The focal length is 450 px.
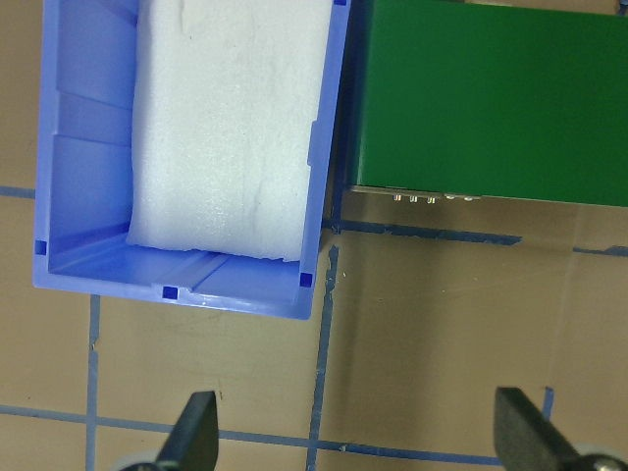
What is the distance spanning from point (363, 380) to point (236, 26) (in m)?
0.362

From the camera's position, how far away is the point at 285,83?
1.321ft

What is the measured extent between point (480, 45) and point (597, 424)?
1.327 ft

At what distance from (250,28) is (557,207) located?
13.17 inches

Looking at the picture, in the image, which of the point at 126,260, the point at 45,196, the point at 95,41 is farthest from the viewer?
the point at 126,260

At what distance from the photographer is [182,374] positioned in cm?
47.7

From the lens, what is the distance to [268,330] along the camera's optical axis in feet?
1.536

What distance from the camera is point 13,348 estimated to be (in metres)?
0.477

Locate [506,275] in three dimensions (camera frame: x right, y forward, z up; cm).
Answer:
(19.0, 45.6, -3.8)

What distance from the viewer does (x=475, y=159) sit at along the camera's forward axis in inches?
14.47

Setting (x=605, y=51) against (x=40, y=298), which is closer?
(x=605, y=51)

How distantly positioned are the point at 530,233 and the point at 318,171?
0.256 m

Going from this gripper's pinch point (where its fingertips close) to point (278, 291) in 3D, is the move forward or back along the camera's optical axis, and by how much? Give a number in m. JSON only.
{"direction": "forward", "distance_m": 0.188}

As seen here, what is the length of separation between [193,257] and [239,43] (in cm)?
19.4

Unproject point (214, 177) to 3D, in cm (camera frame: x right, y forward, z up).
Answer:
(-9.3, 41.4, 5.5)

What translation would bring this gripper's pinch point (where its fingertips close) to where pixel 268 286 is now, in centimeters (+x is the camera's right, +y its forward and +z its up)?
(-5.1, 19.9, 1.9)

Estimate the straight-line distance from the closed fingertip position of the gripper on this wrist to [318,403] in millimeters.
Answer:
340

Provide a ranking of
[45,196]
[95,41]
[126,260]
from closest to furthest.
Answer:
[45,196]
[95,41]
[126,260]

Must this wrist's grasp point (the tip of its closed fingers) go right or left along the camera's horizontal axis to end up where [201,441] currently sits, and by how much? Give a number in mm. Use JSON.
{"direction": "left", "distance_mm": 45}

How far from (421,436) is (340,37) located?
400 millimetres

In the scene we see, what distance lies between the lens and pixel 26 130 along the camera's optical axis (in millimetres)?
444

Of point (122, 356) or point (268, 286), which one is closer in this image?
point (268, 286)

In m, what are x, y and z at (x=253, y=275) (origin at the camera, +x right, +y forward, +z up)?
(-0.053, 0.384, -0.032)

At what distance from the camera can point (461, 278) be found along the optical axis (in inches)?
17.98

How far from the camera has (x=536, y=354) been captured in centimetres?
46.7

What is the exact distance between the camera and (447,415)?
478mm

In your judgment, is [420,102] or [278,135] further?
[278,135]
